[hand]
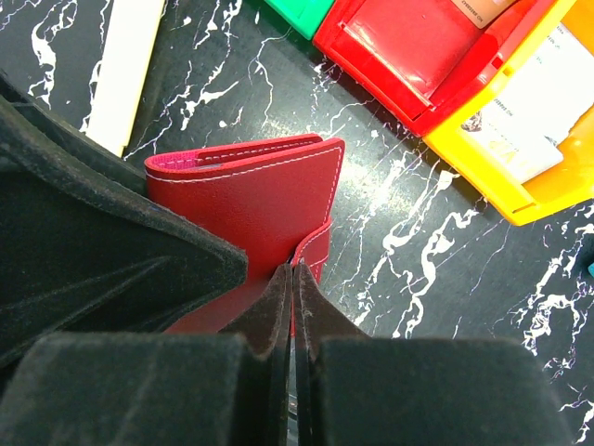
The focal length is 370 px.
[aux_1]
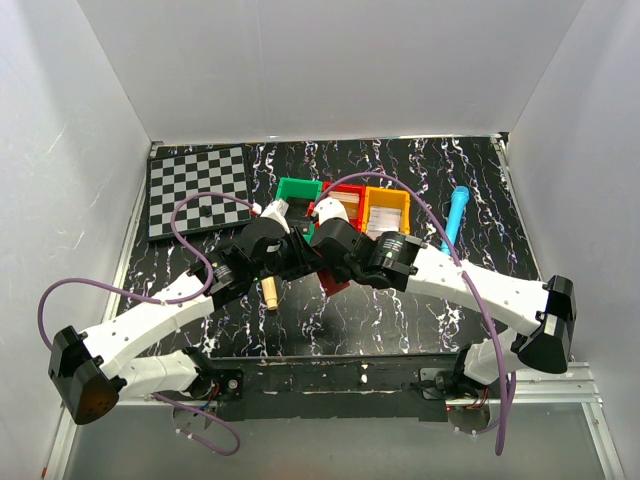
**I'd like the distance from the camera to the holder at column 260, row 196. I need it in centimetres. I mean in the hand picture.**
12.3 centimetres

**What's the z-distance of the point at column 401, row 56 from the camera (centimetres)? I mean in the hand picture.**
32.0 centimetres

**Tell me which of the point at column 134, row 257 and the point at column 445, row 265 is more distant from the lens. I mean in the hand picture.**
the point at column 445, row 265

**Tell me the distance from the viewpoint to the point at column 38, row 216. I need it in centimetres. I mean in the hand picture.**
7.5 centimetres

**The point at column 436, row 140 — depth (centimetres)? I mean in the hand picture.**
29.8 centimetres

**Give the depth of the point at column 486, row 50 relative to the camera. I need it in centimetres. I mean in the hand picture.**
27.1 centimetres

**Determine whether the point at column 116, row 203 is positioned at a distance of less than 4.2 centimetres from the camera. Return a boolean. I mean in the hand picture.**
false

